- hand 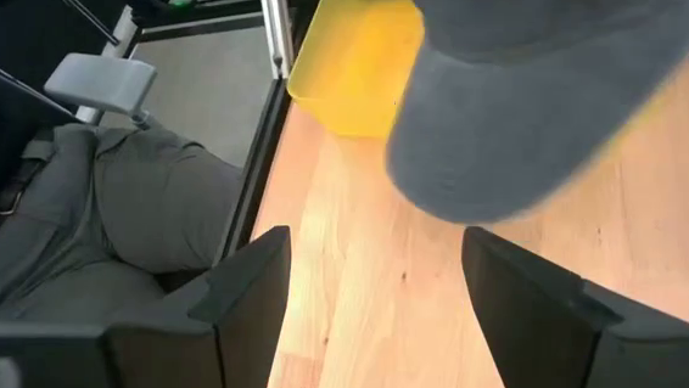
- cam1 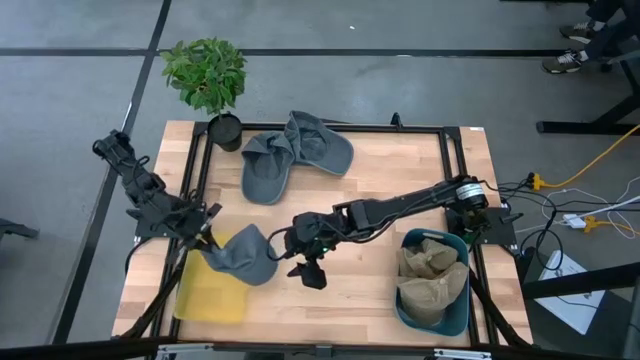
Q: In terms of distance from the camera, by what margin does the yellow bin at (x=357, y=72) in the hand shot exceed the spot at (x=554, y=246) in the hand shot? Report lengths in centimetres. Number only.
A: 11.8
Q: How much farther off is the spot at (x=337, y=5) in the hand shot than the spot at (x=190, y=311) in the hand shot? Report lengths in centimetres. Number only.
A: 32.3
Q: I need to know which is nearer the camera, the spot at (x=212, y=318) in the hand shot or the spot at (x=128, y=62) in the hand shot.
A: spot at (x=212, y=318) in the hand shot
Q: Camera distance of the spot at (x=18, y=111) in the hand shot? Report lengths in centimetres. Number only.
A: 63.3
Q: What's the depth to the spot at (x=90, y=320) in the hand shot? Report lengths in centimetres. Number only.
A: 56.8
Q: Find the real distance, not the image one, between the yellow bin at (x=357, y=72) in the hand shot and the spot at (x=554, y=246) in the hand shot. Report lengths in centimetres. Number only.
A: 23.8
